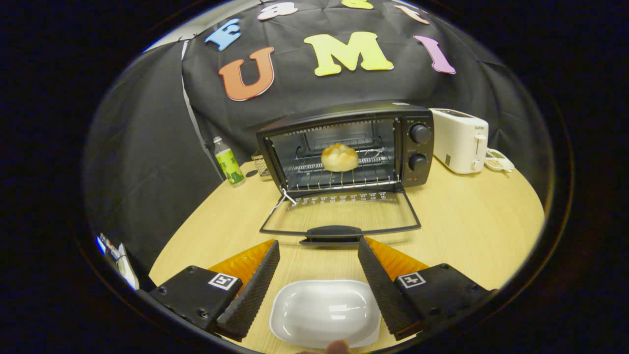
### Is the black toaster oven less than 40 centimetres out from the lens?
Yes

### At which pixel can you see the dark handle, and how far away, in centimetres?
<334, 232>, 20.7 centimetres

